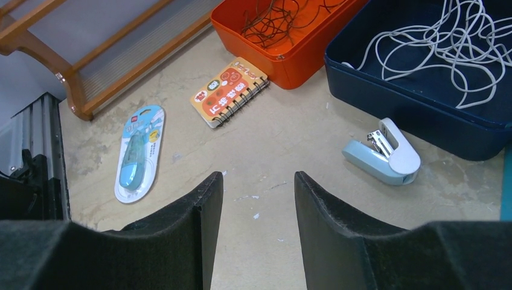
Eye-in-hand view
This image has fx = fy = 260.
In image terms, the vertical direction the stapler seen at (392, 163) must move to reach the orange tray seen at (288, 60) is up.
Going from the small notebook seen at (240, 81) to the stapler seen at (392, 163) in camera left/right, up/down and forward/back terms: 15 centimetres right, 11 centimetres down and 14 centimetres back.
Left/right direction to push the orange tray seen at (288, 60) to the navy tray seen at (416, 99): right.
